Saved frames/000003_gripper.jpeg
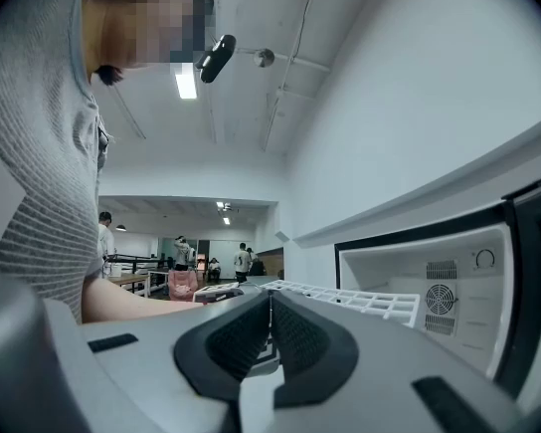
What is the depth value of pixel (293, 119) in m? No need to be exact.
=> Approximately 2.1 m.
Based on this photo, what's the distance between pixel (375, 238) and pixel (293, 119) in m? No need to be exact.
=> Approximately 2.3 m.
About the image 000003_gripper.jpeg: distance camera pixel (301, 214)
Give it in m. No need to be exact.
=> Approximately 2.0 m.
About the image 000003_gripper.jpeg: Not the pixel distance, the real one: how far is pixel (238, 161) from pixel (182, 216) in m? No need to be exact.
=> Approximately 3.3 m.
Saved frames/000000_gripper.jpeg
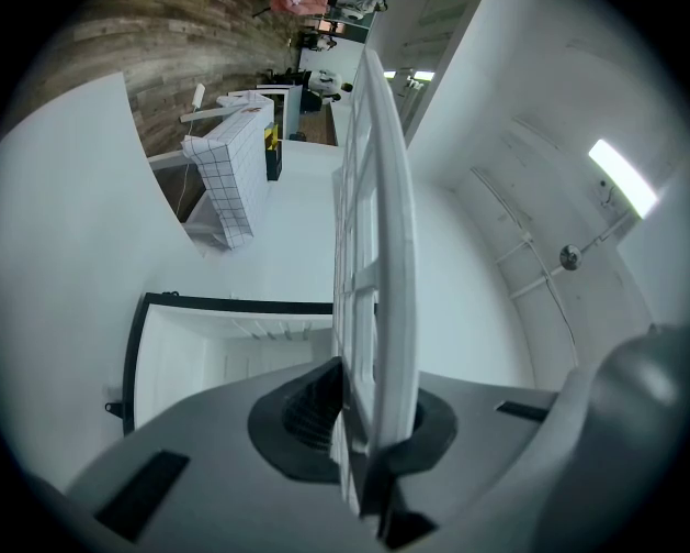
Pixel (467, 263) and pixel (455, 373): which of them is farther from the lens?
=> Pixel (467, 263).
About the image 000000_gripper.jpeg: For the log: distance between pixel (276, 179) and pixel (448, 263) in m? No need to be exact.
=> Approximately 1.6 m.
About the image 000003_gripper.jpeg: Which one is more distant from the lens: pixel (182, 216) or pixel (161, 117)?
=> Pixel (182, 216).
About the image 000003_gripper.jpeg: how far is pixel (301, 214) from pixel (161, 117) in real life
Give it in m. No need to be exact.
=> Approximately 2.7 m.
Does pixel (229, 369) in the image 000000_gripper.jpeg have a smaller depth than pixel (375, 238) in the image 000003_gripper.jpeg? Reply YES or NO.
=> NO.
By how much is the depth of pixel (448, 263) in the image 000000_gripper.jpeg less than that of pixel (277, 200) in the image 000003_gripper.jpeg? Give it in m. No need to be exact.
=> 1.2 m.
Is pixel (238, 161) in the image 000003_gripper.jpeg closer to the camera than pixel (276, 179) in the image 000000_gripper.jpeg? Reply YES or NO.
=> NO.
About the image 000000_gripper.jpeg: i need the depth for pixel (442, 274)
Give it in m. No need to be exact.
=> Approximately 1.2 m.
